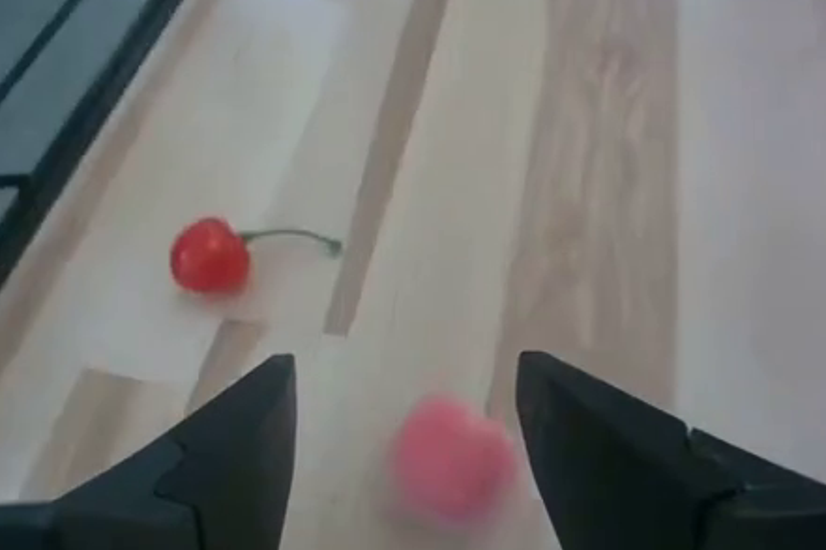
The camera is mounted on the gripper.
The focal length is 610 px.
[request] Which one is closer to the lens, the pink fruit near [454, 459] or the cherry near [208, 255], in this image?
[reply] The pink fruit
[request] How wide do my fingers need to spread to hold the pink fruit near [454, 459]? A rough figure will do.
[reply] About 3cm
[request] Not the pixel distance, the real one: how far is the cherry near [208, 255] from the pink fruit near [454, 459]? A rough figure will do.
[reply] About 10cm
